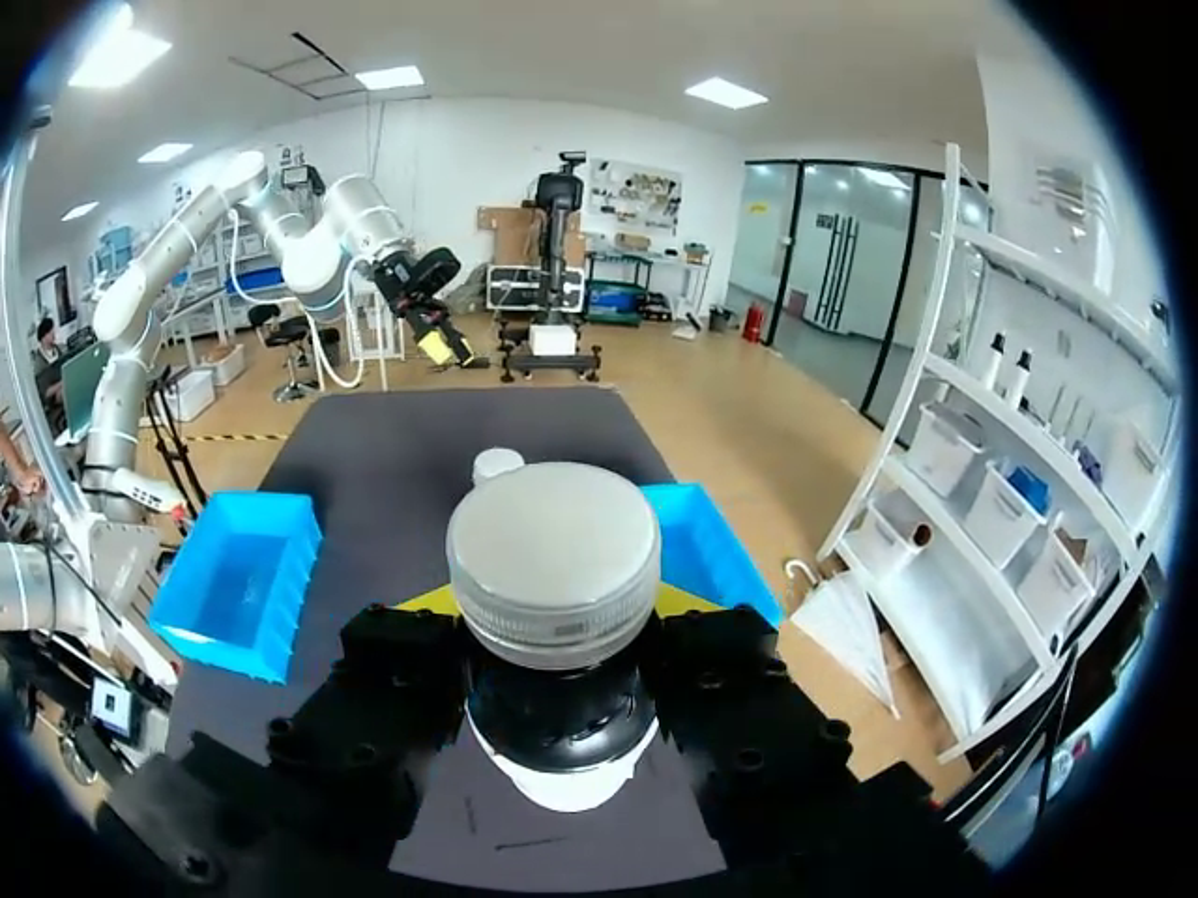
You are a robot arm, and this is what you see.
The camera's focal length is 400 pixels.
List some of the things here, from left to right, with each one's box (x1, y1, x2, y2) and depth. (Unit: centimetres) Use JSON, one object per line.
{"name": "black office chair", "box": [247, 303, 318, 402], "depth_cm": 207.2}
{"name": "cardboard box", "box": [477, 208, 586, 268], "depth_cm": 353.2}
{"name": "cardboard box", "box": [614, 232, 651, 251], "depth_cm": 406.9}
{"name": "blue plastic bin", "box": [642, 483, 782, 629], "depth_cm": 47.8}
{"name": "red fire extinguisher", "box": [741, 303, 764, 342], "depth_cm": 406.1}
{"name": "white umbrella", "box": [790, 572, 900, 718], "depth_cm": 109.9}
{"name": "white plastic bin", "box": [852, 503, 921, 580], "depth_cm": 113.5}

